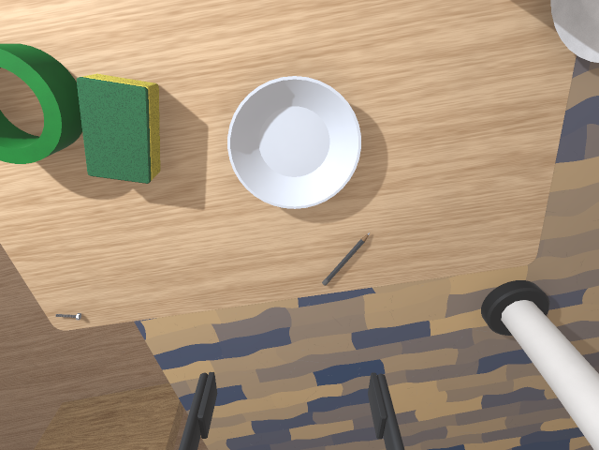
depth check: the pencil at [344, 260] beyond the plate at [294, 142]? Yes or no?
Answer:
Yes.
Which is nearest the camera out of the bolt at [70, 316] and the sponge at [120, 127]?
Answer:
The sponge is nearer the lens.
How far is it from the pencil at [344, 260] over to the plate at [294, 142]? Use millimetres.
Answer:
Roughly 172 mm.
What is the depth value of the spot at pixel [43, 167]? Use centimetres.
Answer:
Somewhere near 40.8 cm.
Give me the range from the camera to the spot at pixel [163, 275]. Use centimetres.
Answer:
Roughly 48.3 cm from the viewpoint.
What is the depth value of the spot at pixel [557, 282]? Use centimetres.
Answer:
Close to 51.4 cm.
